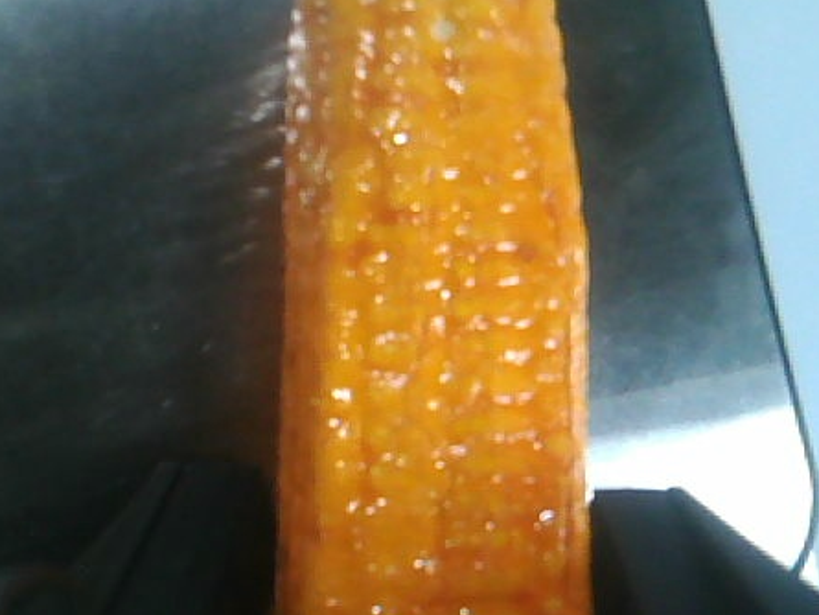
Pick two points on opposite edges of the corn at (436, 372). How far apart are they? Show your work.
True size ≈ 3.4 cm
Endpoints: (284, 367), (583, 377)
Size in pixels = √((583 − 284)² + (377 − 367)²) = 299 px
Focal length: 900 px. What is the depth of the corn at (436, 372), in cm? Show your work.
Depth = focal length × true size / size in pixels = 900 × 3.4 / 299 = 10.2 cm
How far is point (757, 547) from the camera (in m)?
0.092
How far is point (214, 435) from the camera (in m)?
0.128
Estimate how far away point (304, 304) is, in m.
0.102
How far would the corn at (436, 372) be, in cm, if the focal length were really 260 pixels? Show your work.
Depth = focal length × true size / size in pixels = 260 × 3.4 / 299 = 3.0 cm
